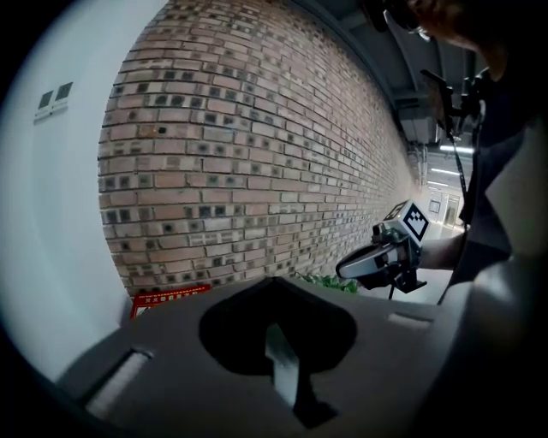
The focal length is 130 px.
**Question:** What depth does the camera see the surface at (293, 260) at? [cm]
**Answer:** 82.8 cm.

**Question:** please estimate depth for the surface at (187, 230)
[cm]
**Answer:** 46.2 cm.

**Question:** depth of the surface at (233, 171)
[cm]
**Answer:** 50.2 cm.

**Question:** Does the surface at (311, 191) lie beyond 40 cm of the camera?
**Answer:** Yep.

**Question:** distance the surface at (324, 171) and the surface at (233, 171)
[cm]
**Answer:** 57.9 cm.

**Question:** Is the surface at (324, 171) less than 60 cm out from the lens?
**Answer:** Nope.

